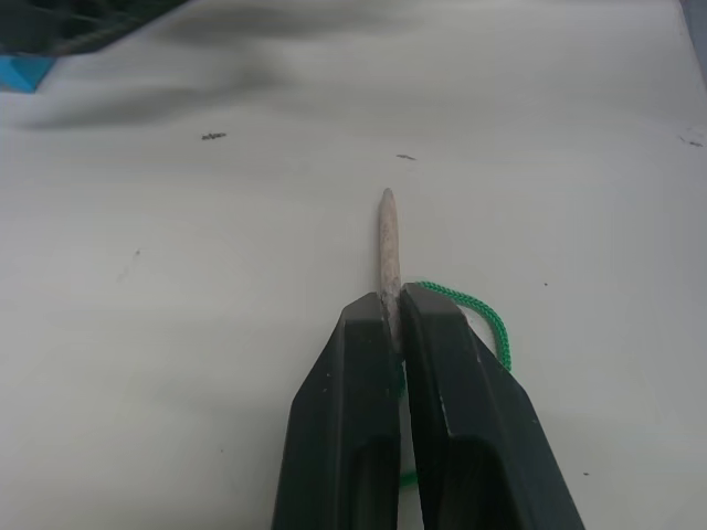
Do you think pixel column 417, row 493 or pixel column 396, row 274 is closer to the camera?
Options: pixel column 417, row 493 | pixel column 396, row 274
pixel column 417, row 493
What distance is pixel column 689, row 103 from the camera at?
Options: 9 inches | 6 inches
6 inches
Tell me the distance from the viewpoint to pixel column 389, row 350.
Options: 6 inches | 3 inches | 13 inches
3 inches
How much distance separates the camera from pixel column 458, row 300?
Options: 4 inches | 6 inches
4 inches
Tell me how far into the scene pixel column 460, row 356 sits, measured from the camera.
Options: 3 inches | 5 inches
3 inches
If I'm looking through this camera, how far away is pixel column 352, row 235?
Options: 5 inches | 3 inches
5 inches
Between pixel column 460, row 356 and pixel column 352, row 235, how far is it?
Options: 4 inches | 2 inches
2 inches
What's the straight distance from pixel column 458, row 300 over to pixel column 689, row 103?
Options: 10 inches | 2 inches | 5 inches
5 inches
